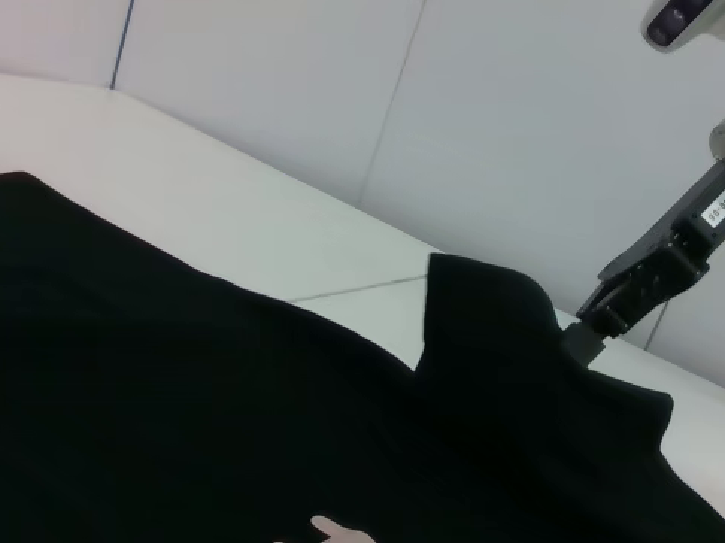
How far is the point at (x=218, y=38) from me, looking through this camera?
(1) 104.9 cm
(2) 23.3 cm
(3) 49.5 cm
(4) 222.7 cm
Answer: (1) 104.9 cm
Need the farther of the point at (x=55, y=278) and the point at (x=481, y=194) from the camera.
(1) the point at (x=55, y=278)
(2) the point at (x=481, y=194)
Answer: (2) the point at (x=481, y=194)
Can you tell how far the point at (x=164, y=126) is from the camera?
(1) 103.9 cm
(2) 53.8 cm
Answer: (1) 103.9 cm
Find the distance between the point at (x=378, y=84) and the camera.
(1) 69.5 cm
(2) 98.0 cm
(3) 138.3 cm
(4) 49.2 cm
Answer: (2) 98.0 cm
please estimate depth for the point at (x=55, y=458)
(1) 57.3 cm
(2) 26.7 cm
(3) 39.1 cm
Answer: (3) 39.1 cm
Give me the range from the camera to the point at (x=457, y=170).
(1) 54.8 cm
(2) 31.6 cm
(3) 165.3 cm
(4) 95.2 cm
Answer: (4) 95.2 cm
